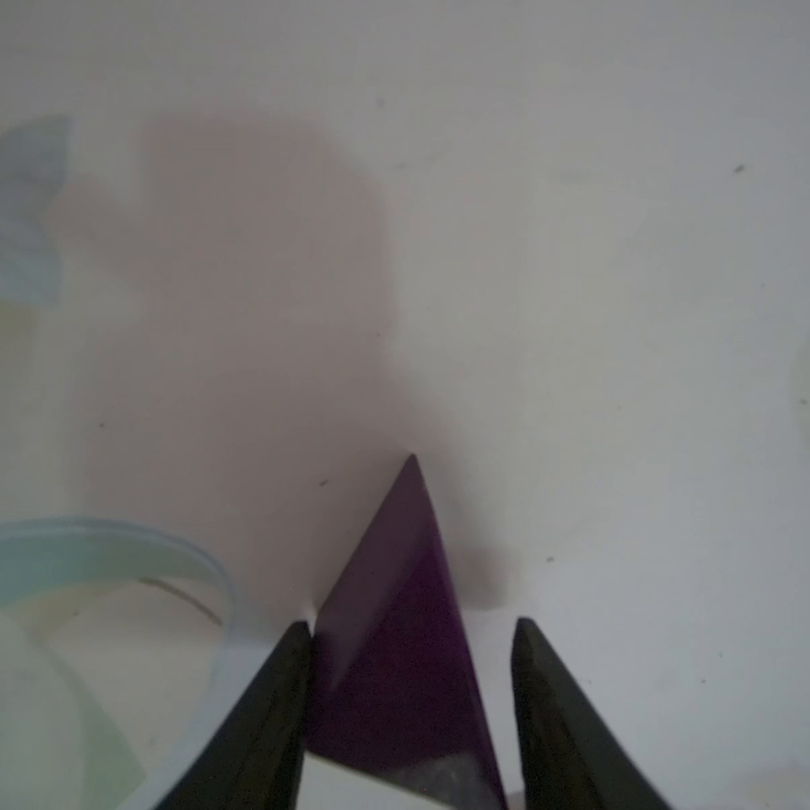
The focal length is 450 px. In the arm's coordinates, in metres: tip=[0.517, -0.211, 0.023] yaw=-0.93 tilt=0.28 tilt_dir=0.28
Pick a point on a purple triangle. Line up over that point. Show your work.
Purple triangle: at (397, 710)
Where the gripper would land: (416, 648)
Gap right in the image ~ -0.005 m
Gap up in the image ~ 0.000 m
Image right, in the arm's axes = (cos(yaw), sin(yaw)) = (cos(-0.93), sin(-0.93)) = (0.598, -0.802)
Image up, in the arm's axes = (-sin(yaw), cos(yaw)) = (0.802, 0.598)
Move = gap right * image right + gap up * image up = -0.005 * (0.598, -0.802) + 0.000 * (0.802, 0.598) = (-0.003, 0.004) m
Target = tip + move = (0.517, -0.211) + (-0.003, 0.004) = (0.514, -0.207) m
Distance to move = sqrt((-0.003)**2 + 0.004**2) = 0.005 m
Already lined up (within 0.02 m)? 0.005 < 0.02, so yes
